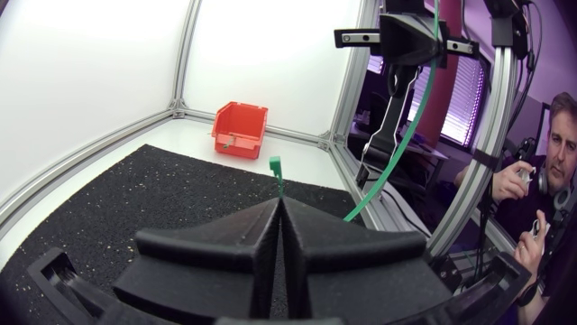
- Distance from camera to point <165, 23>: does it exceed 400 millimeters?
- Yes
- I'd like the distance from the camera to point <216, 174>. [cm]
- 45.8 centimeters
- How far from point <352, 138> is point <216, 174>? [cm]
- 115.8 centimeters
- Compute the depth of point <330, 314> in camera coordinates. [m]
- 0.028 meters
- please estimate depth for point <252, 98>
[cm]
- 83.5 centimeters
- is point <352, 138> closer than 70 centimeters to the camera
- No
